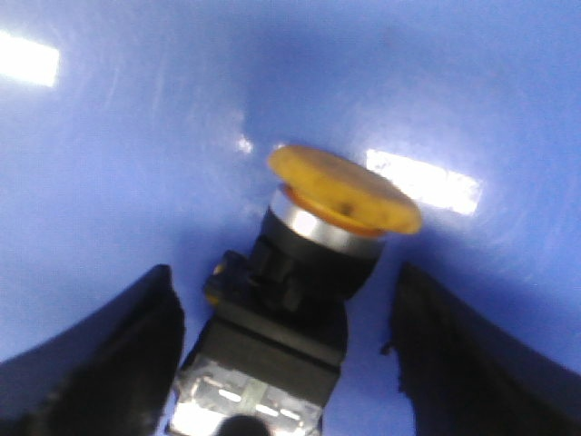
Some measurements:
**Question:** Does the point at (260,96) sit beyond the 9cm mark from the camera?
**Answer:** yes

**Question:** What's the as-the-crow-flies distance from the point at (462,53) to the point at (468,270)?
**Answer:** 6.2cm

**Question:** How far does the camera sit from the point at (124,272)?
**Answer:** 13.9cm

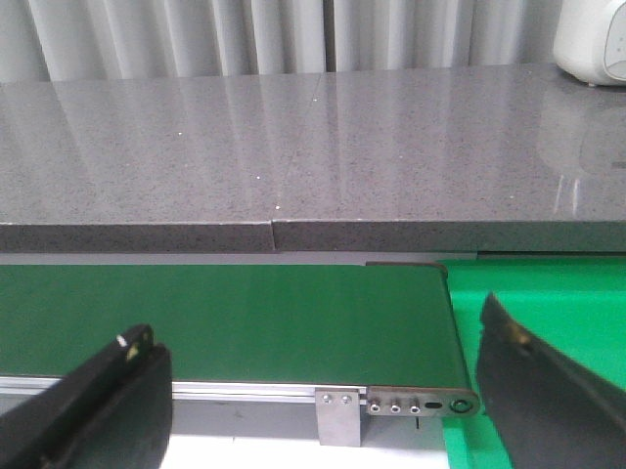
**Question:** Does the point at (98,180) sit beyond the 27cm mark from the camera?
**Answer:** yes

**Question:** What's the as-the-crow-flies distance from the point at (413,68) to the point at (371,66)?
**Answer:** 9.7cm

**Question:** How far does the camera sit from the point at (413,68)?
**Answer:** 105.9cm

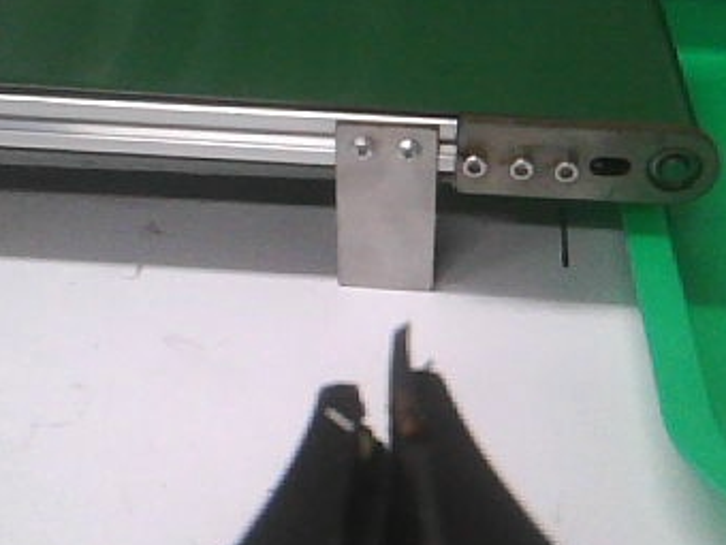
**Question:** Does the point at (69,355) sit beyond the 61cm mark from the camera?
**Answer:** no

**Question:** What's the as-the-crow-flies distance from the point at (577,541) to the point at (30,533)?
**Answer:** 14.8cm

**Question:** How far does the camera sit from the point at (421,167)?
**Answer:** 34.1cm

